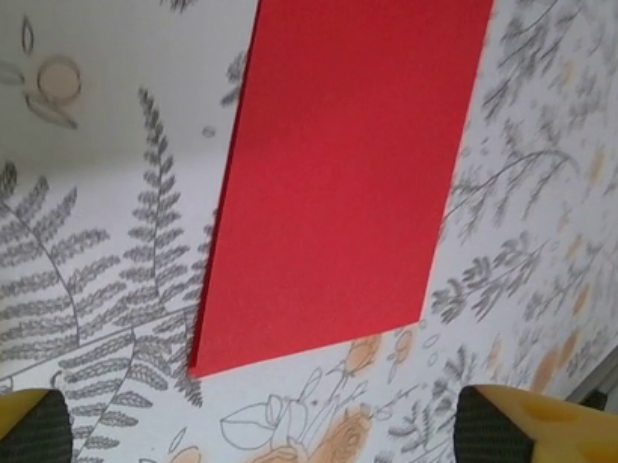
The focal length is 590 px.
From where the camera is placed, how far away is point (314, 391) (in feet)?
0.60

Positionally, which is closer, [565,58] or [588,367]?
[565,58]

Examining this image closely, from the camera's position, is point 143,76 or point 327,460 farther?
point 327,460

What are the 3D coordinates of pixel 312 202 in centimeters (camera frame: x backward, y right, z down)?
(-14.9, 0.1, -0.7)

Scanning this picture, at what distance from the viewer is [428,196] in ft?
0.61

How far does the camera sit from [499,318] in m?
0.29

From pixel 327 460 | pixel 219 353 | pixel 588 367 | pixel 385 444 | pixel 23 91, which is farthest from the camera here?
pixel 588 367

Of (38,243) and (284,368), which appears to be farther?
(284,368)

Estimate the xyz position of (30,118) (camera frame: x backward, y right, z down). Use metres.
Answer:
(-0.088, -0.044, -0.018)

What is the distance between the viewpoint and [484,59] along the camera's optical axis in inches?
7.62

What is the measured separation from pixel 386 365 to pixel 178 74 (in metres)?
0.14

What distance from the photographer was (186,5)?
0.336 feet

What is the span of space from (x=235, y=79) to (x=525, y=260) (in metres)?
0.21

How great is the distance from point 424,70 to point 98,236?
0.10 meters

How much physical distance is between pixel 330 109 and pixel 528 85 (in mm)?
117

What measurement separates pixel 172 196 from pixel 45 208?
0.03 meters

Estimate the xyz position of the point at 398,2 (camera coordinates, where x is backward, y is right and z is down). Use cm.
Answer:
(-14.7, 2.2, -5.8)

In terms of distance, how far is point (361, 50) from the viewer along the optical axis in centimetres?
14.3

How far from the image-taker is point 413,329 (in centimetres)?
22.0

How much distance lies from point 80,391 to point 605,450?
0.293 ft

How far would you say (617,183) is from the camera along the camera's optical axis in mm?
371

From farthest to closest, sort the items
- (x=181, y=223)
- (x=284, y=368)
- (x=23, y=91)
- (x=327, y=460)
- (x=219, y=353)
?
(x=327, y=460) → (x=284, y=368) → (x=219, y=353) → (x=181, y=223) → (x=23, y=91)

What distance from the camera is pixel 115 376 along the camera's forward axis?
0.392 feet
